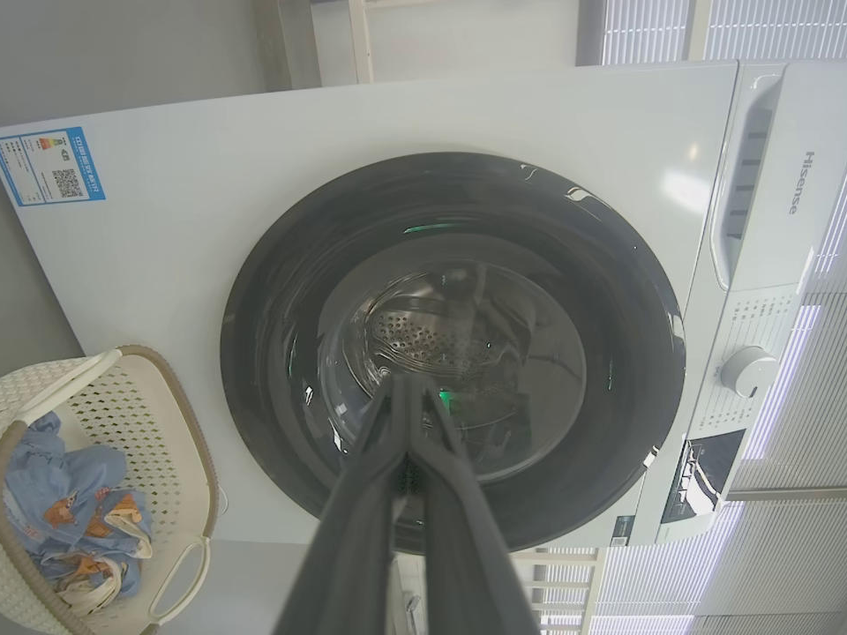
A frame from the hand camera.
estimated 3D distance, the round dial to the washing machine door = 50.8 centimeters
the round dial_width = 5.2 centimeters
camera range to the washing machine door = 47.4 centimeters
